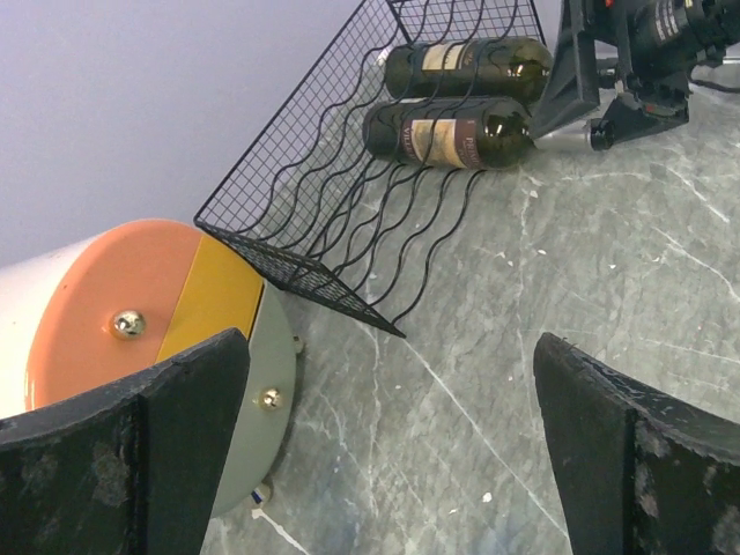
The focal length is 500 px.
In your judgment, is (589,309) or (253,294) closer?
(589,309)

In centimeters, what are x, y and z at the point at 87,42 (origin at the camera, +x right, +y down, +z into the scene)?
(-29.8, -24.9, 55.1)

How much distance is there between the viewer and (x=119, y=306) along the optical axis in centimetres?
36.6

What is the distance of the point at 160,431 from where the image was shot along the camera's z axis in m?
0.099

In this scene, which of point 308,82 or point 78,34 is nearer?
point 78,34

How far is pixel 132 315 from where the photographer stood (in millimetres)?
360

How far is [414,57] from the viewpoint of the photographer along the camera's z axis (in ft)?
2.012

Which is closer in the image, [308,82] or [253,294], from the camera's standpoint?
[253,294]

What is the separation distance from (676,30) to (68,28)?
0.570 meters

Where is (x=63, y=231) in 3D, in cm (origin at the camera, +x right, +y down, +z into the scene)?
(-33.9, -5.1, 57.9)

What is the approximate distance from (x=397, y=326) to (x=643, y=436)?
0.435m

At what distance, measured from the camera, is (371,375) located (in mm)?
493

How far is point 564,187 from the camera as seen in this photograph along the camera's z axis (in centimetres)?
49.3

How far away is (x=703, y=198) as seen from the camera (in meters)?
0.413

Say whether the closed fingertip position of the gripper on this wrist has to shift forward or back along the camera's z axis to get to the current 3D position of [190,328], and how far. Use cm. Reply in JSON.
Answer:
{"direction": "forward", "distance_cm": 26.1}

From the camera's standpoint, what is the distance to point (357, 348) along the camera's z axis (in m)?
0.519

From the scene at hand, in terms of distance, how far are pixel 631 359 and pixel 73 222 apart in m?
0.589

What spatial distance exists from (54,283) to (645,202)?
477 millimetres

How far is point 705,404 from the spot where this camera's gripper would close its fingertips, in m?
0.306

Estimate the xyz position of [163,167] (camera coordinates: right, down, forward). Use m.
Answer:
(-0.253, -0.136, 0.636)

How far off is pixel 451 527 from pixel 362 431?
12.1 cm

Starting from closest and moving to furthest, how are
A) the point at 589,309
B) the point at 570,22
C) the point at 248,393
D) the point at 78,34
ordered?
the point at 570,22 < the point at 589,309 < the point at 248,393 < the point at 78,34

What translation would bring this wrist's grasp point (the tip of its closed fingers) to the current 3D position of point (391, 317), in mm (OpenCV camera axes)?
(17, 23, 370)

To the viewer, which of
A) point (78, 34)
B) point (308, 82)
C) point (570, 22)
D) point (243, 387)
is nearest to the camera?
point (243, 387)

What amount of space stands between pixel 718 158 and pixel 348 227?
39.5cm

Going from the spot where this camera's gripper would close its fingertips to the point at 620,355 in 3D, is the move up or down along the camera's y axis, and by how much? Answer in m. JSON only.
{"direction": "down", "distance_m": 0.044}

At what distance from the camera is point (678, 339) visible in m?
0.366
